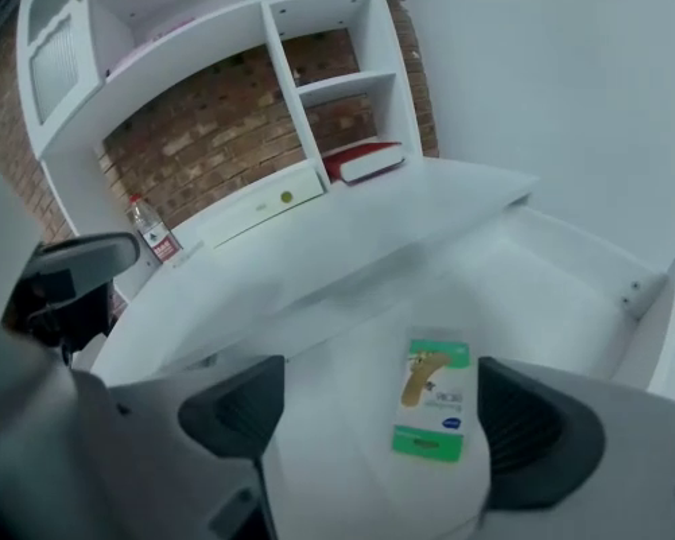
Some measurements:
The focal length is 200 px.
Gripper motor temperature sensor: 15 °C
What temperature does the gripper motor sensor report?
The gripper motor sensor reports 15 °C.
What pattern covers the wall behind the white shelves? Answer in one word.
Brick
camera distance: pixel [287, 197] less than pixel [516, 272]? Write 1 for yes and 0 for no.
0
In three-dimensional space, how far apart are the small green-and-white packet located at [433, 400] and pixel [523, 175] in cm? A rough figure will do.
The actual distance between the small green-and-white packet located at [433, 400] and pixel [523, 175] is close to 39 centimeters.
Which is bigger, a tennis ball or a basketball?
A basketball is bigger than a tennis ball.
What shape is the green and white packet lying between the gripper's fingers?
The packet is a flat rectangle.
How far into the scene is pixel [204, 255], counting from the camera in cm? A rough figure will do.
From the look of it, pixel [204, 255] is 50 centimeters from the camera.
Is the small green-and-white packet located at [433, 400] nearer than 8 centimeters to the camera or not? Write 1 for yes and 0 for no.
0
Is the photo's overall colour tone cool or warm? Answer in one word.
Cool
